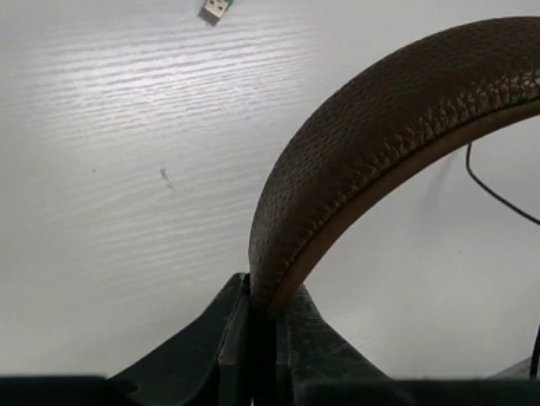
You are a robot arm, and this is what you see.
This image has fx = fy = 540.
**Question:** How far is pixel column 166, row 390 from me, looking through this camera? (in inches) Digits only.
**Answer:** 2.8

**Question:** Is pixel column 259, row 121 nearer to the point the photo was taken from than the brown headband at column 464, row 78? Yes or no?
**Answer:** No

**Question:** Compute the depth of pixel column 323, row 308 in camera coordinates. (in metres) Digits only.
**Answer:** 0.332

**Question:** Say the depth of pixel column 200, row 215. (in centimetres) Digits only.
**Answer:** 30.9

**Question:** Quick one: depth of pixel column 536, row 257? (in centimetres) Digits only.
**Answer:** 40.8

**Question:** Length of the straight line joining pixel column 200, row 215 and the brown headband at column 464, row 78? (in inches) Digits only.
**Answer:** 8.8

